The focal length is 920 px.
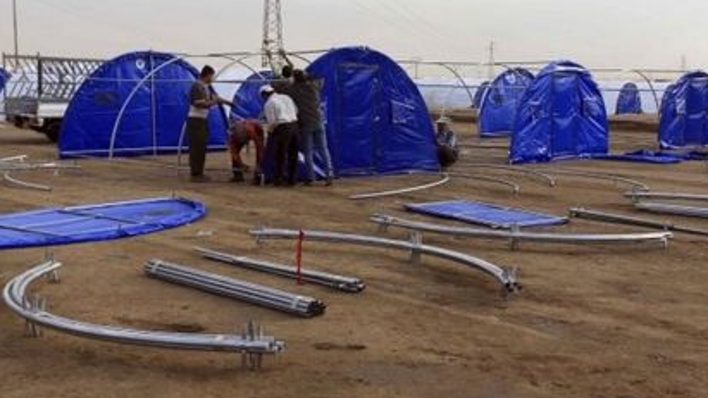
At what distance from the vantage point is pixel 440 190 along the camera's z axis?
588 inches

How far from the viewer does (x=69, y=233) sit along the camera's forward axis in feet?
33.4

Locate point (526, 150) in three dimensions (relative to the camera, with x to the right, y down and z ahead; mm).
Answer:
(3936, -1101, 20686)

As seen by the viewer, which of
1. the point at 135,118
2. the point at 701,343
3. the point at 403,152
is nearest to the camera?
the point at 701,343

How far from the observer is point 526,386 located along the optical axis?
5.40 m

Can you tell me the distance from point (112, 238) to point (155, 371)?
4.67m

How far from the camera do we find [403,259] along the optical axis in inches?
359

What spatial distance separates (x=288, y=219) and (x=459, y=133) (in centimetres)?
2068

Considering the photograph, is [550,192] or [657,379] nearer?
[657,379]

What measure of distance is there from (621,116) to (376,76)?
92.1 ft

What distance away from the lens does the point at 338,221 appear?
455 inches

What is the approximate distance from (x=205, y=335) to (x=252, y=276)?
2480mm

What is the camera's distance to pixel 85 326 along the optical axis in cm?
604

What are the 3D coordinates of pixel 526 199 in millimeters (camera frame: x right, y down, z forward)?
(2685, 2, 14128)

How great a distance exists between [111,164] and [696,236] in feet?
40.2

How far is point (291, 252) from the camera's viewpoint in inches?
373

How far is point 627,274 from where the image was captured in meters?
8.49

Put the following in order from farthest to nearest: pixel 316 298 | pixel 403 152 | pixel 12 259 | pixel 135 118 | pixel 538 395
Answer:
pixel 135 118 → pixel 403 152 → pixel 12 259 → pixel 316 298 → pixel 538 395

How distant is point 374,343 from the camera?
6253 mm

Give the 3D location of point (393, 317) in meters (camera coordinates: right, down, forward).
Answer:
(0.30, 0.89, 6.92)

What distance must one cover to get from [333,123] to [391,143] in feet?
4.60

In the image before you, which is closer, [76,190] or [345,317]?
[345,317]

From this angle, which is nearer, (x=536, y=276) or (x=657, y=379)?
(x=657, y=379)
